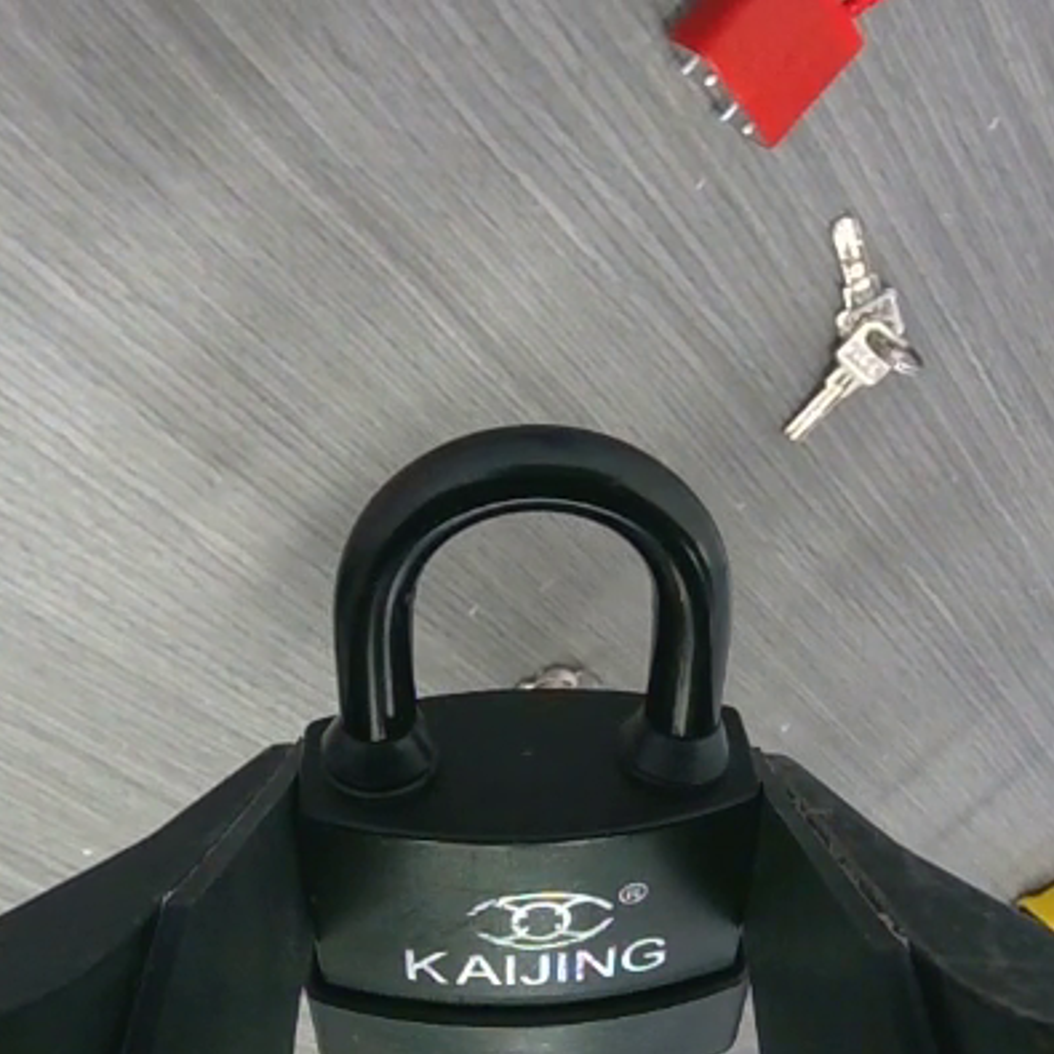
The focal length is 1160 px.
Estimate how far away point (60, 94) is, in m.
0.225
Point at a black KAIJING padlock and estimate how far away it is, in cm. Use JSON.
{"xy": [527, 852], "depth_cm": 12.1}
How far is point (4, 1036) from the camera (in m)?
0.062
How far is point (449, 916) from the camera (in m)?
0.124
